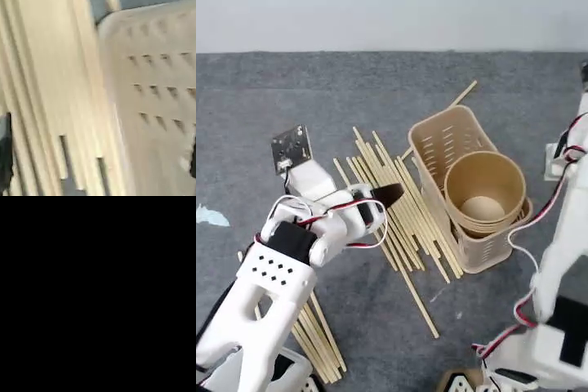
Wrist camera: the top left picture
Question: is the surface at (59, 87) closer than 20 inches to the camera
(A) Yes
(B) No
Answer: (A) Yes

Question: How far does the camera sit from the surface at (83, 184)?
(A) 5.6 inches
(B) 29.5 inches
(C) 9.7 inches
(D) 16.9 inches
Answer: (C) 9.7 inches

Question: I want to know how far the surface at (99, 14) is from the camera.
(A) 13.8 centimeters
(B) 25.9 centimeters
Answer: (B) 25.9 centimeters

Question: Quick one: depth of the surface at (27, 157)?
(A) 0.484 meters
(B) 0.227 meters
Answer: (B) 0.227 meters

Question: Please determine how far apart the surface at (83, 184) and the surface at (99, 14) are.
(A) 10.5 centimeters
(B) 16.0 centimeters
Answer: (A) 10.5 centimeters

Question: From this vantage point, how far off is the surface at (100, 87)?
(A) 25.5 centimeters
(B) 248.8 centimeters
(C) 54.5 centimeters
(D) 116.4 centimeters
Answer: (A) 25.5 centimeters

